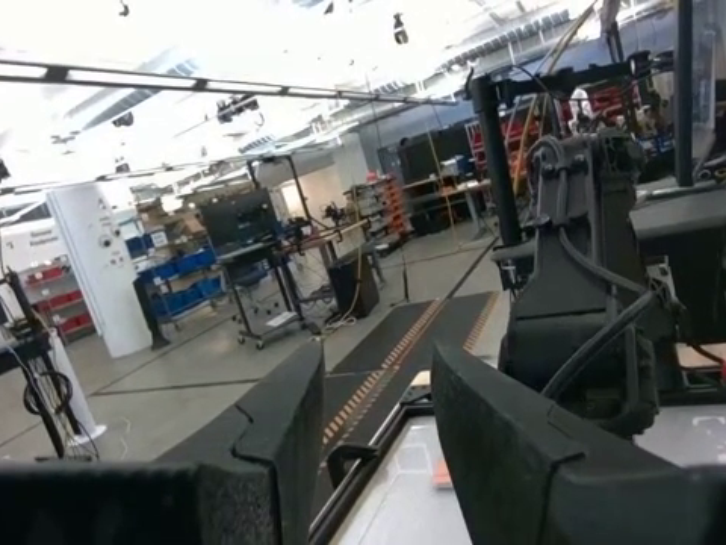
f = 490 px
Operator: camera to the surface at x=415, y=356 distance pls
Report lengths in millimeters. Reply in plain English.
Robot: Looking through the camera, the surface at x=415, y=356 is about 3146 millimeters away.
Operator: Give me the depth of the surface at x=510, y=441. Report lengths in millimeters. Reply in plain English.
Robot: In camera coordinates, the surface at x=510, y=441 has a depth of 69 millimeters.
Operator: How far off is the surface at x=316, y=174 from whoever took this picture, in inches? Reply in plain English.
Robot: From where the picture was taken, the surface at x=316, y=174 is about 217.7 inches away.
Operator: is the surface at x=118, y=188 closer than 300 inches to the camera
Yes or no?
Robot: Yes
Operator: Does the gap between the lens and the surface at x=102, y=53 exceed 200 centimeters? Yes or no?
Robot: Yes
